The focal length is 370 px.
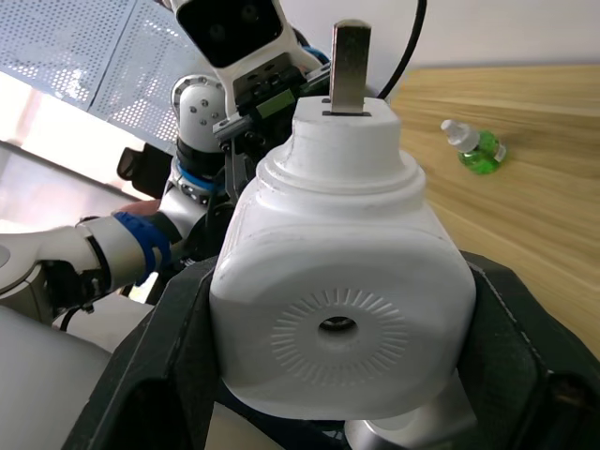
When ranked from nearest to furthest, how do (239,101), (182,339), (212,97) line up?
(182,339)
(239,101)
(212,97)

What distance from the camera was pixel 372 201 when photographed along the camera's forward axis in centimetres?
7.1

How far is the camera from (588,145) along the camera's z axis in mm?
325

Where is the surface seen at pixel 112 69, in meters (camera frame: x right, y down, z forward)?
(-0.628, -0.526, 1.226)

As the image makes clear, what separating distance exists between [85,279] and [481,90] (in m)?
0.492

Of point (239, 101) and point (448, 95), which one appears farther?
point (448, 95)

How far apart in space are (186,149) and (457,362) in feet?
0.851

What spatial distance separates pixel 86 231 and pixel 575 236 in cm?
40.7

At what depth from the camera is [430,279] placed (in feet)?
0.232

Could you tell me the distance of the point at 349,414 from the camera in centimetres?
8.9

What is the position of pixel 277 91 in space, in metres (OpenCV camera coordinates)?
(-0.010, -0.065, 0.177)

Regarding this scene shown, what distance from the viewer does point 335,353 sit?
0.083 meters

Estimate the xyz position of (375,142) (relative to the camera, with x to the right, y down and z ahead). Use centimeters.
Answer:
(1.5, -1.6, 7.1)

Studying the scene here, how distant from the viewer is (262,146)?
19.0 cm

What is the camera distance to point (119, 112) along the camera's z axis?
50.96 inches

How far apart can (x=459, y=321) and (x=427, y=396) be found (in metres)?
0.023

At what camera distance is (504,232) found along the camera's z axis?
1.183 feet

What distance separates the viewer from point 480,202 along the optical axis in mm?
399

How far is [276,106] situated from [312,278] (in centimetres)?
13.0

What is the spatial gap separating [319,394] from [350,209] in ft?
0.154

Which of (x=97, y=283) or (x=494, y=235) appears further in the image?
(x=494, y=235)

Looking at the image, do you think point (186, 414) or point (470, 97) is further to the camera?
point (470, 97)

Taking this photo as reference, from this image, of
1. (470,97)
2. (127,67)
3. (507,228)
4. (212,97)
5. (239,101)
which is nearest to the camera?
(239,101)
